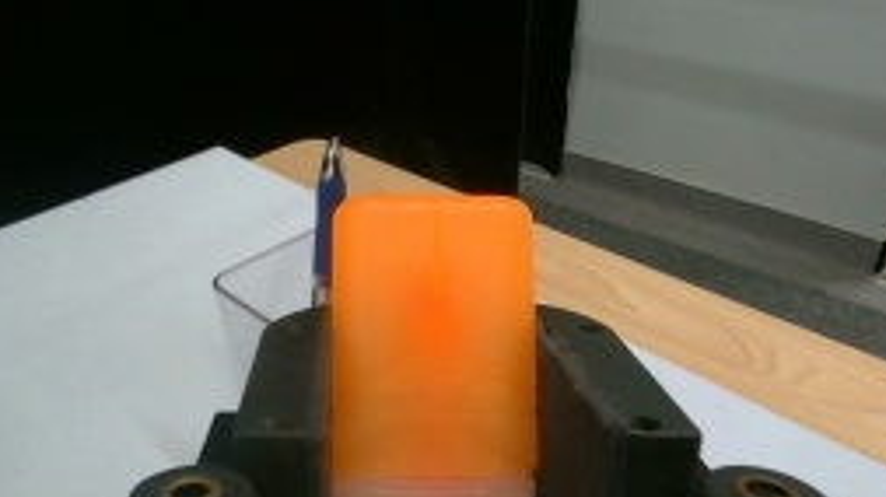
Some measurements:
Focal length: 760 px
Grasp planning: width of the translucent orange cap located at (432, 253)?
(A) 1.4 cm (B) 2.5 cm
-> B
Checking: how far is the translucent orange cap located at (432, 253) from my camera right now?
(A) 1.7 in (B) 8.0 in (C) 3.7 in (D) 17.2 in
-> C
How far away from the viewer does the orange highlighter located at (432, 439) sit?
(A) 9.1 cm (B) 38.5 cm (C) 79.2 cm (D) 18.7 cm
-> A
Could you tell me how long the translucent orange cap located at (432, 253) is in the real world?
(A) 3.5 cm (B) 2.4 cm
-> A
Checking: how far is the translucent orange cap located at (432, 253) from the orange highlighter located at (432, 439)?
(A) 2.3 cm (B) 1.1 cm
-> A
